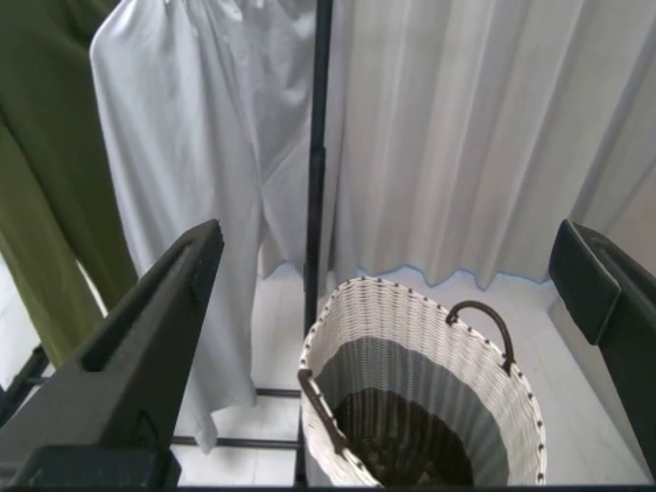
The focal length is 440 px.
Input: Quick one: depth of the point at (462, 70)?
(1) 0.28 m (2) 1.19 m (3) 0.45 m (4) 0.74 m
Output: (2) 1.19 m
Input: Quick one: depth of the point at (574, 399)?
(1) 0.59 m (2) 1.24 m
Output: (2) 1.24 m
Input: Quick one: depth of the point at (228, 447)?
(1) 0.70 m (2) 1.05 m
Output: (2) 1.05 m
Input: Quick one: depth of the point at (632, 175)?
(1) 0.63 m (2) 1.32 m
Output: (2) 1.32 m
